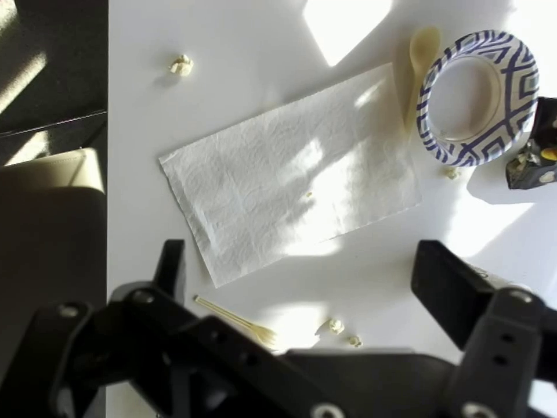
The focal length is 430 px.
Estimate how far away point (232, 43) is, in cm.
44.6
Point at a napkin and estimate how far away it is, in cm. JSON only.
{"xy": [273, 180], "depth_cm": 50.4}
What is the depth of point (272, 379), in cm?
7.7
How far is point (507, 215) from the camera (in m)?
0.581
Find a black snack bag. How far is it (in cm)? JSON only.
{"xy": [554, 142], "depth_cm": 50.6}
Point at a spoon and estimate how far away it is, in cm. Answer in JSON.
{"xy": [424, 52], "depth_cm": 48.0}
